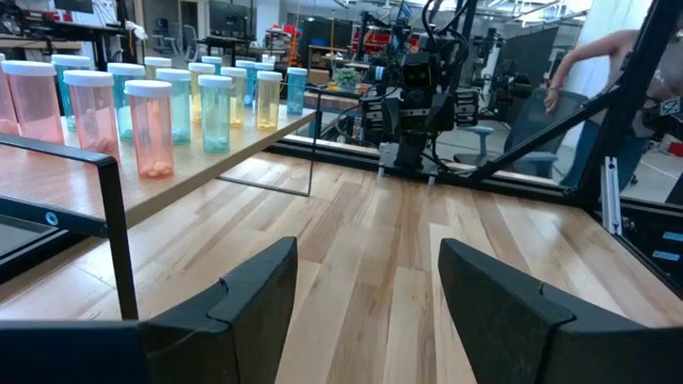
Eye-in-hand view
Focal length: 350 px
Q: Would the gripper have to move left or right to meet the pink bottle @ (147, 92)?
A: left
Q: Tool tip moves 0.06 m along its heading. Still short of the pink bottle @ (147, 92) afterwards? Yes or no?
A: yes
Q: To get the pink bottle @ (147, 92) straight ahead of the gripper, up or down in its camera view?
A: up
